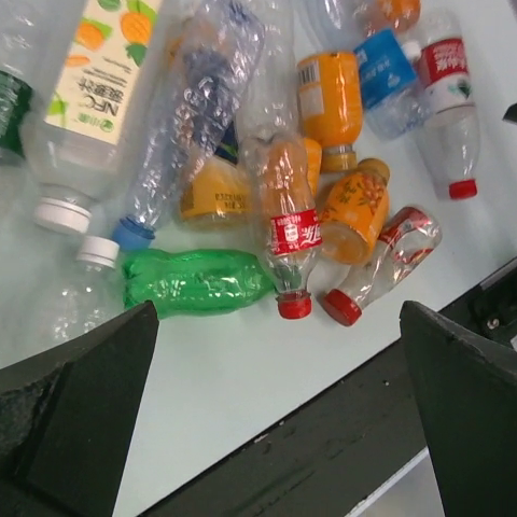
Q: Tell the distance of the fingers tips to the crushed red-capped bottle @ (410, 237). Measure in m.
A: 0.325 meters
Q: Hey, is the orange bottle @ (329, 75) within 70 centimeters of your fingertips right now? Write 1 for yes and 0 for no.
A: 1
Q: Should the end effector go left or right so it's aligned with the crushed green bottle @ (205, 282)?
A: Left
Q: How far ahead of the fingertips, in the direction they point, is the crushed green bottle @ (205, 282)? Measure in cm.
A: 13.5 centimeters
